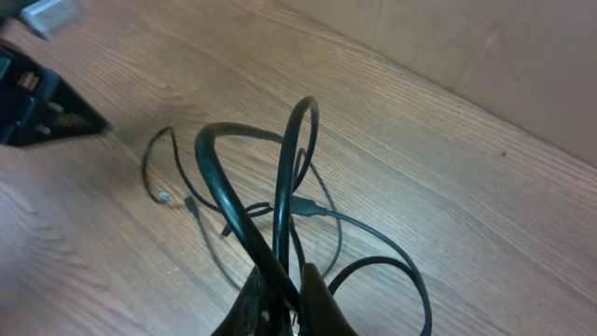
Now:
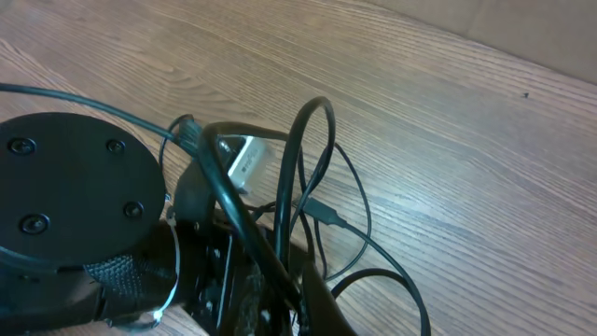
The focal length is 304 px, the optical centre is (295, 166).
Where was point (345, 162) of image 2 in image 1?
[327, 200]
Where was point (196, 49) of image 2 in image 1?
[191, 69]
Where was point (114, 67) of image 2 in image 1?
[105, 75]
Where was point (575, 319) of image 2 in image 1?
out of view
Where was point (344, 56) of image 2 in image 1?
[337, 95]
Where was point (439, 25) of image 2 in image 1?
[429, 78]
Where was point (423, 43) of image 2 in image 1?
[412, 92]
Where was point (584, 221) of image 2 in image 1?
[550, 283]
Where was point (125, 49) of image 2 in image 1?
[119, 58]
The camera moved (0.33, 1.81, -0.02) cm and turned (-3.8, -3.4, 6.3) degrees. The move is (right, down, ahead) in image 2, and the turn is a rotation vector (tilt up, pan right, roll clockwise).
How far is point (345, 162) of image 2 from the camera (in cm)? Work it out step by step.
Match in image 1: (327, 200)
Lens distortion: small
With the camera's turn undone = (327, 200) rotated by (3.8, 3.4, -6.3) degrees = (348, 175)
Shift in y = 175 - 162 = 13 px
Pixels from centre = 175 - 166 = 9 px
Depth = (focal length * move down - pixels from centre * move ahead) / shift = (304 * 1.81 - 9 * (-0.02)) / 13 = (550.24 - (-0.18)) / 13 = 550.42 / 13 = 42.3 cm
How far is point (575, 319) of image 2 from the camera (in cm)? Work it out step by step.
Match in image 1: out of view, so can't triangulate
Depth by eye ≈ 33.8 cm
